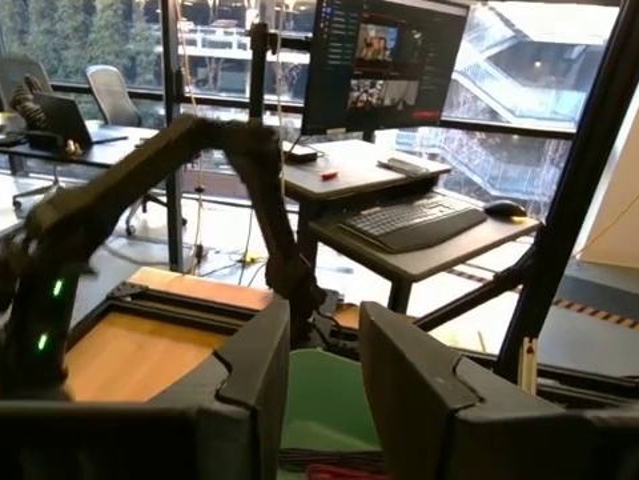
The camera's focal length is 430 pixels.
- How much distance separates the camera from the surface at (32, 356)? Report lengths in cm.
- 41.4 centimetres
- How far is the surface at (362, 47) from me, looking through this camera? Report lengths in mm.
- 1133 millimetres
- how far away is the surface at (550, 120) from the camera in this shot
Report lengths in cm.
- 327.7 centimetres
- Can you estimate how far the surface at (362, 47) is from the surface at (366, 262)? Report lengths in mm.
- 563 millimetres
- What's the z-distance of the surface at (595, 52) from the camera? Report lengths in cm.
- 309.1 centimetres
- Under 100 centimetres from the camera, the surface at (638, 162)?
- no
